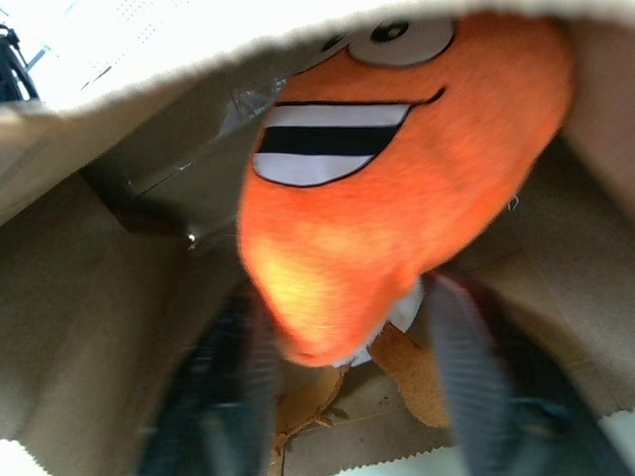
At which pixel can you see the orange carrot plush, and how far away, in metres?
[397, 189], 0.075 metres

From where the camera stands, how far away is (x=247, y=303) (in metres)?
0.088

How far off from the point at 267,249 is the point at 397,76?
47 mm

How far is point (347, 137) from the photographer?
0.081m

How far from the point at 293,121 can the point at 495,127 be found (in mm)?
43

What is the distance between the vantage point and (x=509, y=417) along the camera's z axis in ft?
0.211

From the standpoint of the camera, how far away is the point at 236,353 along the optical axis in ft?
0.244

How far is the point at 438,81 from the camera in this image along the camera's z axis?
82 millimetres

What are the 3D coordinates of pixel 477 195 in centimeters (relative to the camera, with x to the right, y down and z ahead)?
(3.1, -0.8, 7.7)

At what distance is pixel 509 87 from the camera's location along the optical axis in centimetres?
8.0

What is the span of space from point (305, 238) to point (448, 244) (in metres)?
0.028

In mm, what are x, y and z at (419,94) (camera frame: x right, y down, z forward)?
(21, -29, 82)

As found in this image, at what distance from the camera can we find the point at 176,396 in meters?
0.065

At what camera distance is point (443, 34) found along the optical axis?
87mm
